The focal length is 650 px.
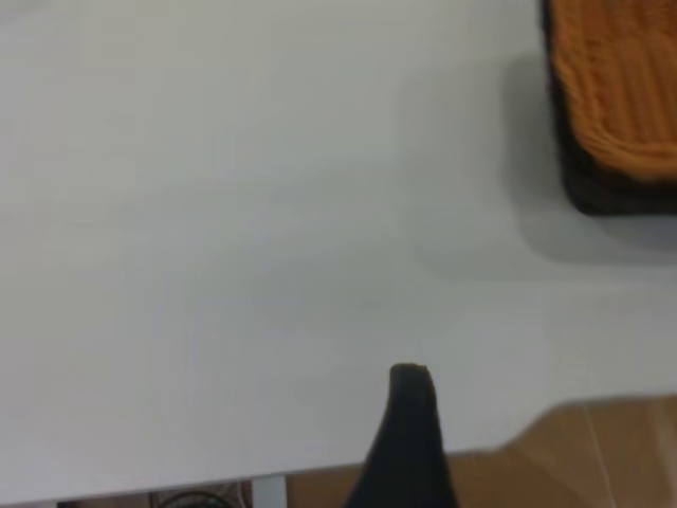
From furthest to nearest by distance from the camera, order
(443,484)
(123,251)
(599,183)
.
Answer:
1. (123,251)
2. (599,183)
3. (443,484)

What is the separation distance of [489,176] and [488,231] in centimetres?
5.1

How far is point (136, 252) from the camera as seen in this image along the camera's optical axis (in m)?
0.53

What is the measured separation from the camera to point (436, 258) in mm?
513

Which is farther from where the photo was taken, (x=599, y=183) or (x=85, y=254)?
(x=85, y=254)

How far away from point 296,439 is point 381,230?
0.18 m

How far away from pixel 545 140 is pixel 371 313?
0.21 meters

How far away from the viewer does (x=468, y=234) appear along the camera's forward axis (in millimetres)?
520

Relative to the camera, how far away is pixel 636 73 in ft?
1.70

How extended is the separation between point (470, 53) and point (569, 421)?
0.91m

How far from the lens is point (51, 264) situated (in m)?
0.53

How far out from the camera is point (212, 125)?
57.5cm

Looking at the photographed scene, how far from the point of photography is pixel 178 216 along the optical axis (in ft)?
1.77

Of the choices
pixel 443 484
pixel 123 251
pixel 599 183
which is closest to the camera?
pixel 443 484

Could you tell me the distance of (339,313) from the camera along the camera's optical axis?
0.50 metres

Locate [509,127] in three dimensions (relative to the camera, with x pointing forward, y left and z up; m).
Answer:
(0.559, -0.140, 0.115)

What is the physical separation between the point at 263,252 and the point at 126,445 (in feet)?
0.57

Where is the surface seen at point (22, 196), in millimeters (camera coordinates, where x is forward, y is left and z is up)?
(555, 274, 56)

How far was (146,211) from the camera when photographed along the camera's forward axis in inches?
21.40

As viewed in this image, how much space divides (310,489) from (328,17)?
3.075 feet

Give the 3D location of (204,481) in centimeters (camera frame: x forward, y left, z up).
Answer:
(45.5, 9.8, -15.3)

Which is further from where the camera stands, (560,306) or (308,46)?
(308,46)

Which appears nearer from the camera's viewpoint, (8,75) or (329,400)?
(329,400)
